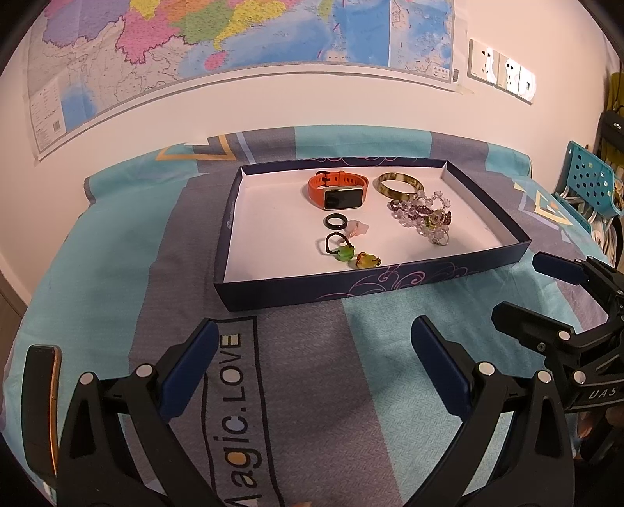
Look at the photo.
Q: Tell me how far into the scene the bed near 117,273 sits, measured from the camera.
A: around 18.7 cm
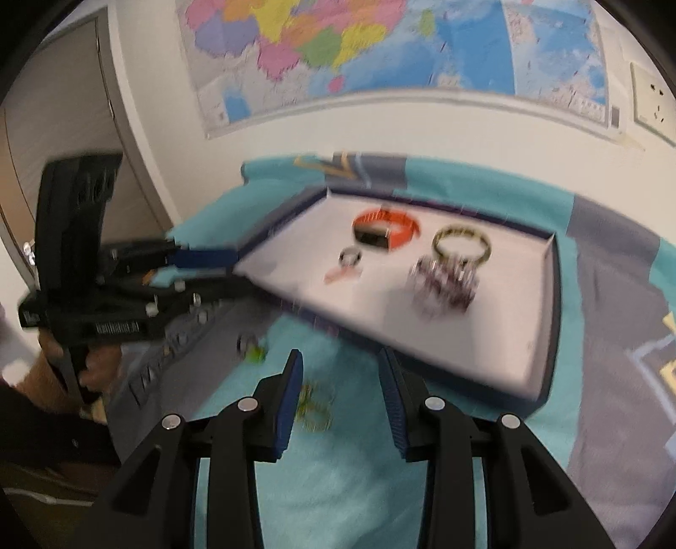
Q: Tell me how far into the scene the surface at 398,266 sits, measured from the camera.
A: around 24.3 cm
